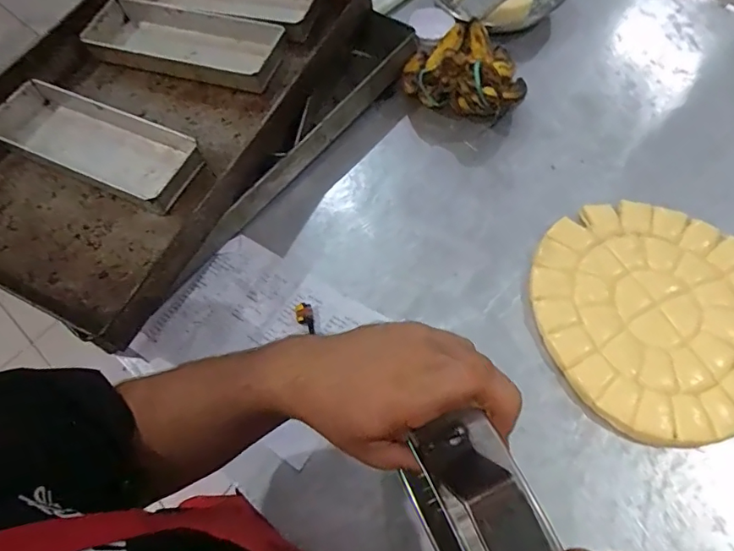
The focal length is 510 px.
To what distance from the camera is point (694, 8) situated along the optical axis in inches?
34.15

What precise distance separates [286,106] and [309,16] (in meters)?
0.17

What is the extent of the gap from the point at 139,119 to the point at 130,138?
0.117 feet

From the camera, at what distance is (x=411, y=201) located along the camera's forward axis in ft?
2.37

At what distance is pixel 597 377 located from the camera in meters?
0.59

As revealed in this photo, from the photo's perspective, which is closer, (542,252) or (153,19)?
(542,252)

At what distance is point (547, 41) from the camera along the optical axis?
2.774 ft

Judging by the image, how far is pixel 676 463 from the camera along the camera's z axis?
1.824 ft

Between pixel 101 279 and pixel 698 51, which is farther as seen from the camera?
pixel 698 51

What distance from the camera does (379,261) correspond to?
694 millimetres

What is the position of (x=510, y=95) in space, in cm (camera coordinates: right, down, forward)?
(20.8, -26.0, 73.5)

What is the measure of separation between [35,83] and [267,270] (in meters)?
0.44

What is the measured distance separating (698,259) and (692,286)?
0.135ft

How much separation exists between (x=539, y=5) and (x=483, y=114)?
0.26 metres

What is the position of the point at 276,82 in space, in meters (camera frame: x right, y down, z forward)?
(-0.138, -0.293, 0.776)

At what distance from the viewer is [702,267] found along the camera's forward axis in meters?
0.63

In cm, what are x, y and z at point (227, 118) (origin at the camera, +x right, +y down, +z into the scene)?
(-20.8, -23.3, 76.1)

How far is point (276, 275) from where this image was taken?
2.258 ft

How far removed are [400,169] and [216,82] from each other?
0.31 meters

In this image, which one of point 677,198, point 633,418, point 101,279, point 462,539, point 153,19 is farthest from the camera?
point 153,19

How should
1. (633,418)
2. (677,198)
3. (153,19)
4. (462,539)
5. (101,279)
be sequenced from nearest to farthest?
1. (462,539)
2. (633,418)
3. (101,279)
4. (677,198)
5. (153,19)

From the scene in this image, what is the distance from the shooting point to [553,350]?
61.4 centimetres
